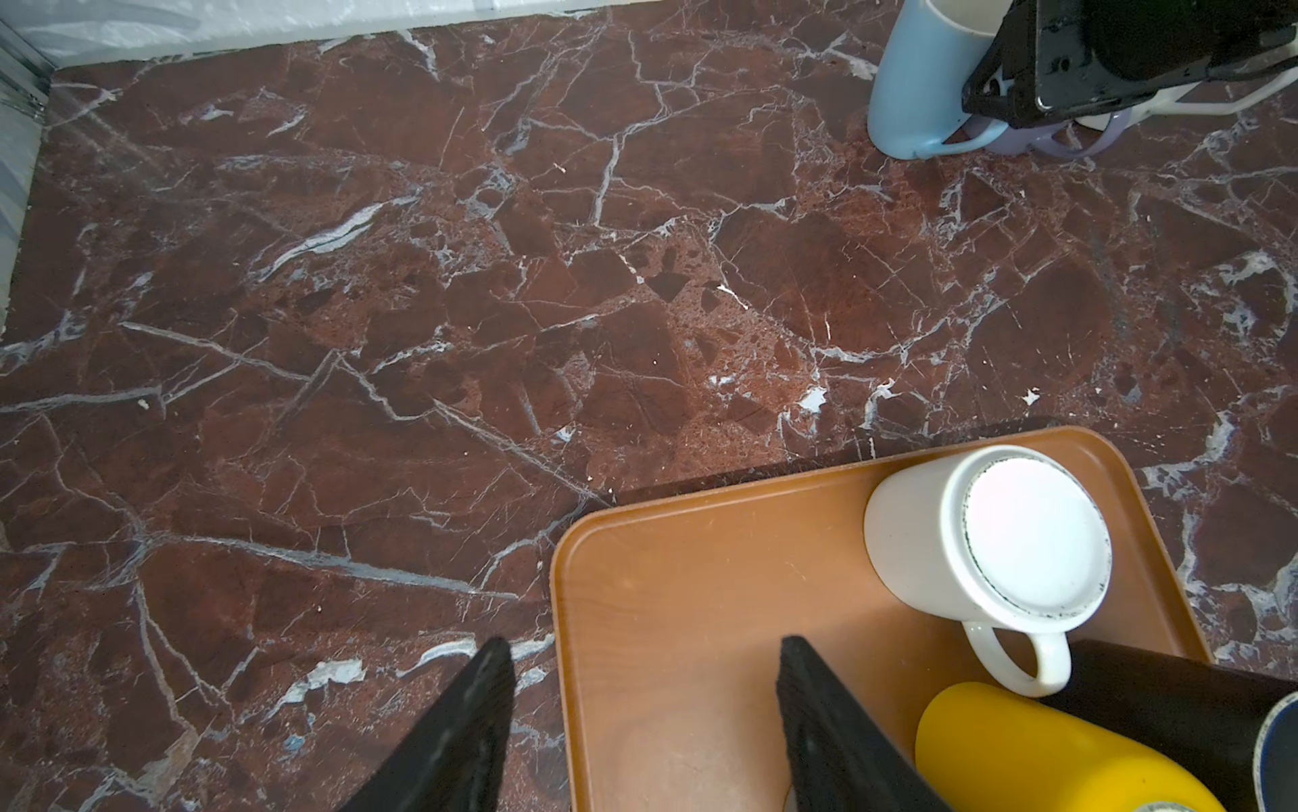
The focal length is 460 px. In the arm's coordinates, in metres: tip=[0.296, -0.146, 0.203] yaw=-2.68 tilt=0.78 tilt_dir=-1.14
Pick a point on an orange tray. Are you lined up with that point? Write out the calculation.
Orange tray: at (682, 579)
Spot straight below the gripper: (632, 600)
Offset right in the image ~ 0.030 m
Offset up in the image ~ 0.012 m
Image right, in the arm's axes = (cos(yaw), sin(yaw)) = (cos(-2.68), sin(-2.68)) = (-0.895, -0.445)
Image up, in the arm's axes = (-sin(yaw), cos(yaw)) = (0.445, -0.895)
Move = offset right * image right + offset up * image up = 0.030 * (-0.895, -0.445) + 0.012 * (0.445, -0.895) = (-0.022, -0.024) m
Goal = tip + move = (0.296, -0.146) + (-0.022, -0.024) = (0.274, -0.170) m
Length of the move = sqrt((-0.022)**2 + (-0.024)**2) = 0.033 m
Lined up (within 0.02 m)? 0.033 >= 0.02, so no
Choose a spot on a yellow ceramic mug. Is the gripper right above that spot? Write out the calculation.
Yellow ceramic mug: at (1007, 754)
Spot straight below the gripper: (632, 600)
Offset right in the image ~ 0.171 m
Offset up in the image ~ -0.060 m
Image right, in the arm's axes = (cos(yaw), sin(yaw)) = (cos(-2.68), sin(-2.68)) = (-0.895, -0.445)
Image up, in the arm's axes = (-sin(yaw), cos(yaw)) = (0.445, -0.895)
Move = offset right * image right + offset up * image up = 0.171 * (-0.895, -0.445) + (-0.060) * (0.445, -0.895) = (-0.180, -0.022) m
Goal = tip + move = (0.296, -0.146) + (-0.180, -0.022) = (0.116, -0.168) m
Length of the move = sqrt((-0.180)**2 + (-0.022)**2) = 0.181 m
Lined up (within 0.02 m)? 0.181 >= 0.02, so no
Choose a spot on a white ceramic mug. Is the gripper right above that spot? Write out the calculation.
White ceramic mug: at (989, 548)
Spot straight below the gripper: (632, 600)
Offset right in the image ~ 0.165 m
Offset up in the image ~ 0.025 m
Image right, in the arm's axes = (cos(yaw), sin(yaw)) = (cos(-2.68), sin(-2.68)) = (-0.895, -0.445)
Image up, in the arm's axes = (-sin(yaw), cos(yaw)) = (0.445, -0.895)
Move = offset right * image right + offset up * image up = 0.165 * (-0.895, -0.445) + 0.025 * (0.445, -0.895) = (-0.137, -0.096) m
Goal = tip + move = (0.296, -0.146) + (-0.137, -0.096) = (0.159, -0.242) m
Length of the move = sqrt((-0.137)**2 + (-0.096)**2) = 0.167 m
Lined up (within 0.02 m)? 0.167 >= 0.02, so no
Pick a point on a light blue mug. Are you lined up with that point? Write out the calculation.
Light blue mug: at (944, 32)
Spot straight below the gripper: (632, 600)
Offset right in the image ~ 0.190 m
Offset up in the image ~ 0.309 m
Image right, in the arm's axes = (cos(yaw), sin(yaw)) = (cos(-2.68), sin(-2.68)) = (-0.895, -0.445)
Image up, in the arm's axes = (-sin(yaw), cos(yaw)) = (0.445, -0.895)
Move = offset right * image right + offset up * image up = 0.190 * (-0.895, -0.445) + 0.309 * (0.445, -0.895) = (-0.033, -0.361) m
Goal = tip + move = (0.296, -0.146) + (-0.033, -0.361) = (0.263, -0.507) m
Length of the move = sqrt((-0.033)**2 + (-0.361)**2) = 0.363 m
Lined up (within 0.02 m)? 0.363 >= 0.02, so no
